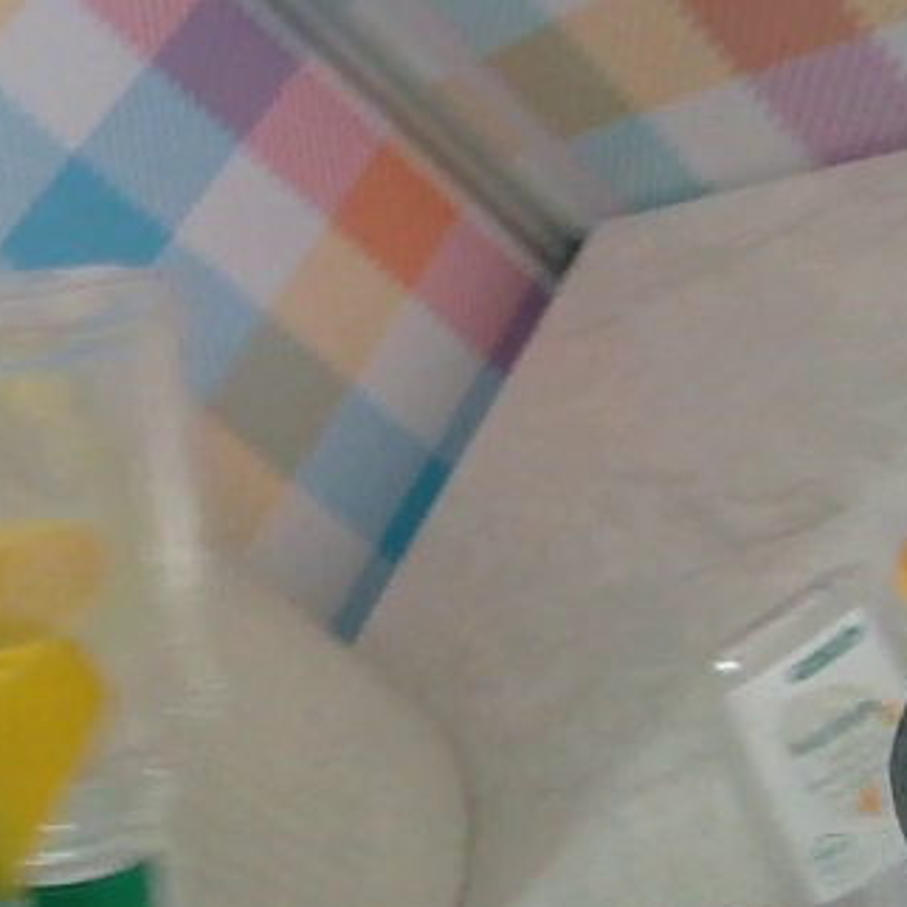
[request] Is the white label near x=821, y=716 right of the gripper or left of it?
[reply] right
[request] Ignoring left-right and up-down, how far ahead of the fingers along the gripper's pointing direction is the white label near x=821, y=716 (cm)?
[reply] ~21.1cm
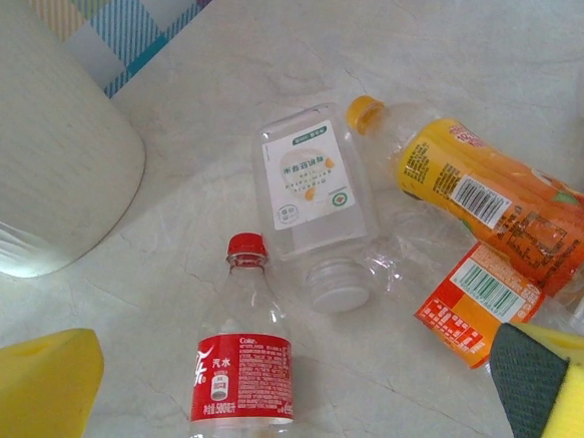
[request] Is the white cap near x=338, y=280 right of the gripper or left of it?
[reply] right
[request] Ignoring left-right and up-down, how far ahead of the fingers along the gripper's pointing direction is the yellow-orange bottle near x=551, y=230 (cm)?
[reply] ~11.0cm
